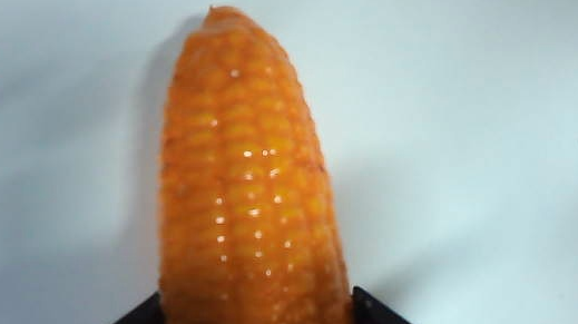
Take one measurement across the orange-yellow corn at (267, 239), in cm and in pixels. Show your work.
True size ~ 4.1 cm
Edge pixels: (159, 245), (337, 236)
Size in pixels = sqrt((337 - 159)**2 + (245 - 236)**2) = 178 px
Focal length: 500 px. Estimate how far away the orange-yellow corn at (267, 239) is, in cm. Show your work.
Depth = focal length * true size / size in pixels = 500 * 4.1 / 178 = 11.5 cm
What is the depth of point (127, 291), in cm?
15.8
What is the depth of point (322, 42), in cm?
16.8
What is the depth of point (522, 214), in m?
0.174
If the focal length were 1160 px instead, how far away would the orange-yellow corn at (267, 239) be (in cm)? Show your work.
Depth = focal length * true size / size in pixels = 1160 * 4.1 / 178 = 26.7 cm
